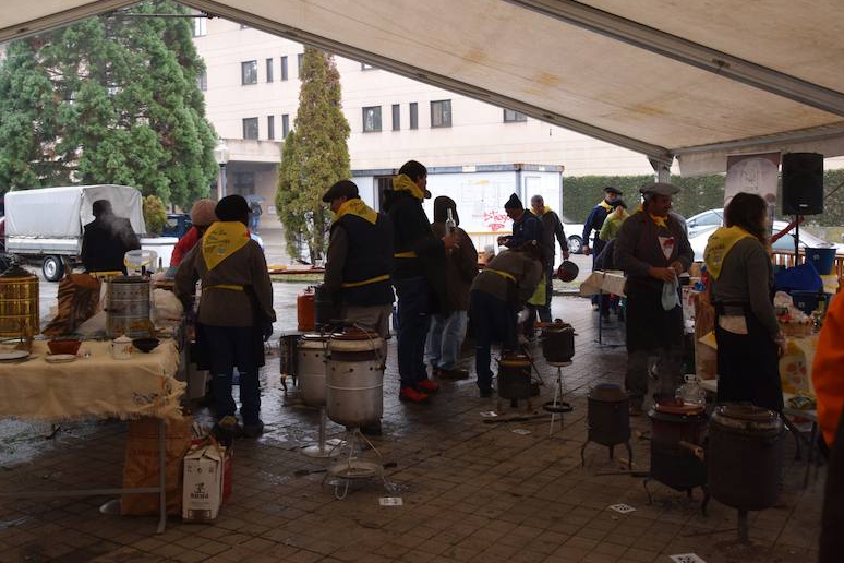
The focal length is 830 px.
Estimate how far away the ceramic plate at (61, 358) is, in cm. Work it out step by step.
Endpoints: (45, 359), (78, 357)
Actual span ~ 18.1 cm
Apparent span = sqrt((78 - 45)**2 + (359 - 357)**2) = 33 px
Depth = focal length * actual span / apparent span = 830 * 18.1 / 33 = 455.2 cm
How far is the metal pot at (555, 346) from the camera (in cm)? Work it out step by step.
Endpoints: (557, 322), (557, 363)
Actual span ~ 32.1 cm
Apparent span = 363 - 322 = 41 px
Depth = focal length * actual span / apparent span = 830 * 32.1 / 41 = 649.8 cm
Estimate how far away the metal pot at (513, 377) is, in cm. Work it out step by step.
Endpoints: (515, 353), (515, 400)
Actual span ~ 40.4 cm
Apparent span = 400 - 353 = 47 px
Depth = focal length * actual span / apparent span = 830 * 40.4 / 47 = 713.4 cm
